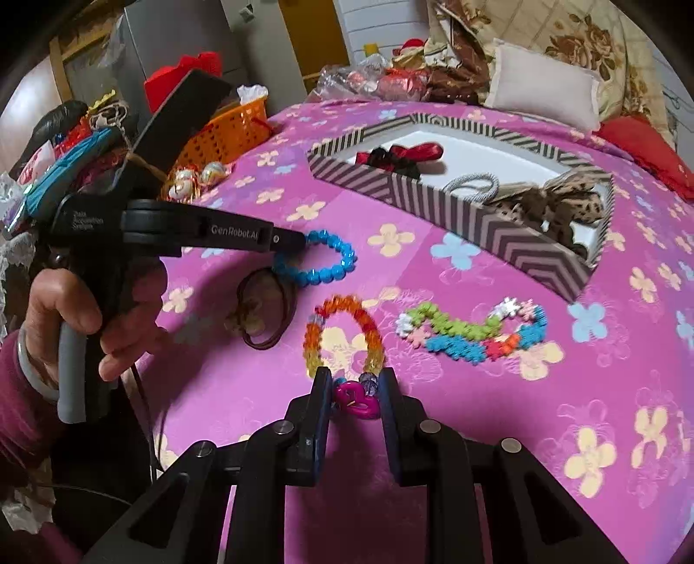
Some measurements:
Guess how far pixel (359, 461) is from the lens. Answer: 11.6 centimeters
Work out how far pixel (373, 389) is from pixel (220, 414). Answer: 9.8 centimeters
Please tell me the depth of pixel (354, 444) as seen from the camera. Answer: 12.2 centimeters
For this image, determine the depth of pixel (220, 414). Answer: 14.6 centimeters
